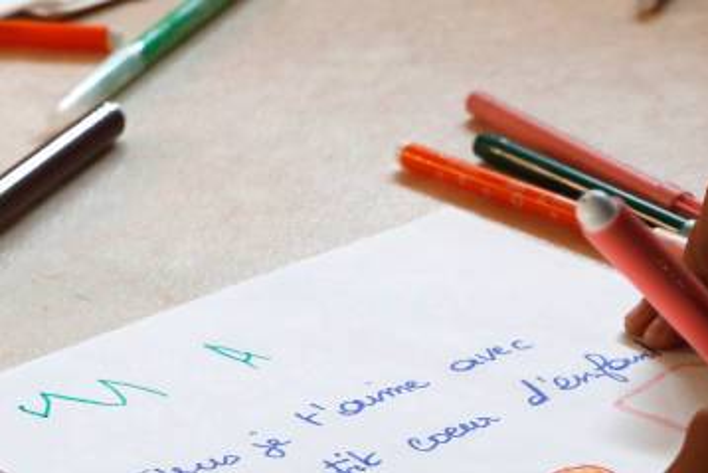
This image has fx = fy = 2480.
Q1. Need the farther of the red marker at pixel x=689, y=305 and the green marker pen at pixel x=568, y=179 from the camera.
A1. green marker pen

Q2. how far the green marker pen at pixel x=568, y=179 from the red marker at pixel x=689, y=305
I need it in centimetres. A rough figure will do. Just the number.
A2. 32

